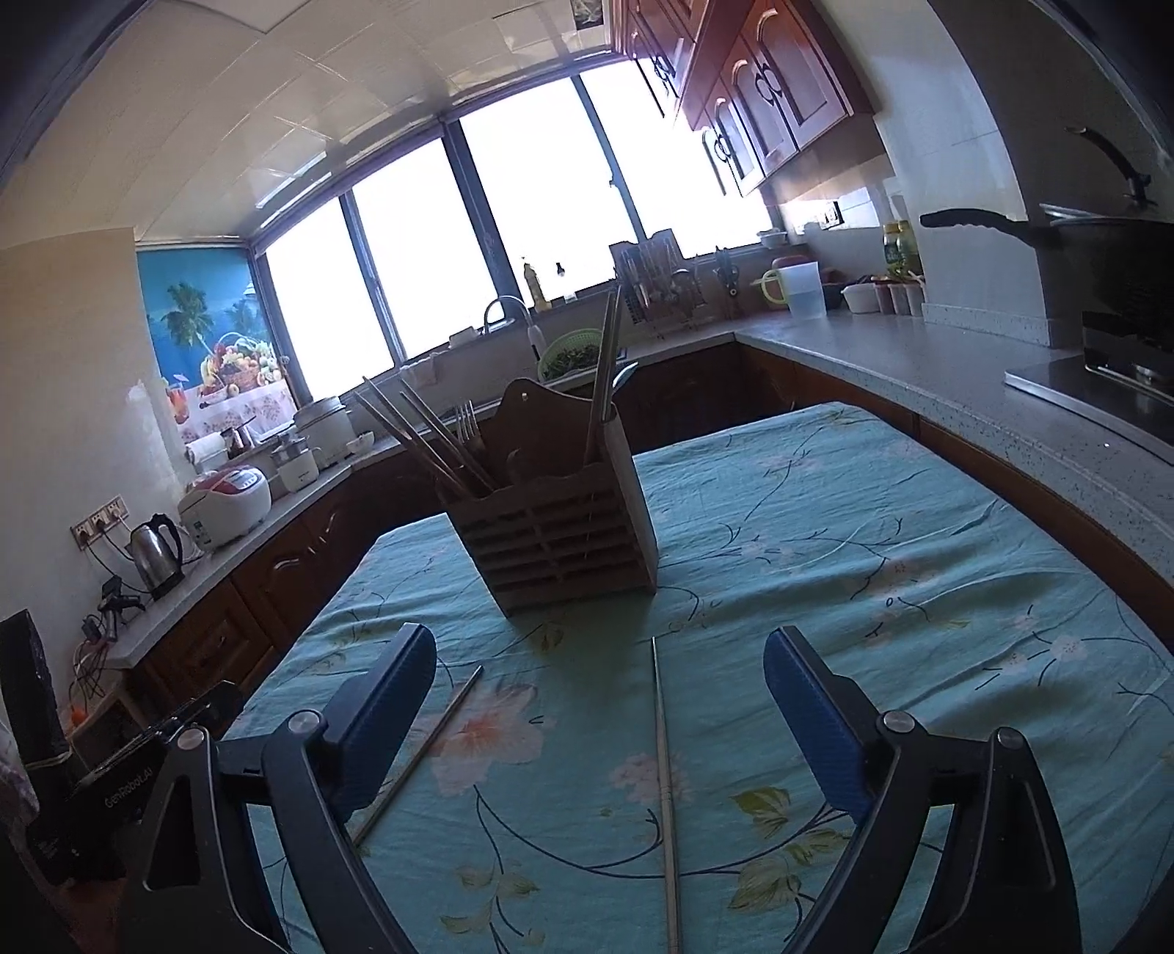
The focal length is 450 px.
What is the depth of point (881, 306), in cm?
76.8
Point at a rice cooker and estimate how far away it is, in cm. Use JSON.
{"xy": [226, 501], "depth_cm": 87.9}
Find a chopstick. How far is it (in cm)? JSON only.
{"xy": [658, 697], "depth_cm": 21.9}
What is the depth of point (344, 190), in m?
1.452
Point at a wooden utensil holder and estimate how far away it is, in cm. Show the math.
Location: (569, 531)
Opposite edges: (527, 380), (563, 600)
Apparent span = √((563 - 527)² + (600 - 380)²) = 223 px
True span ≈ 16.2 cm
Depth = focal length × true span / apparent span = 450 × 16.2 / 223 = 32.7 cm
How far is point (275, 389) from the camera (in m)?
1.652
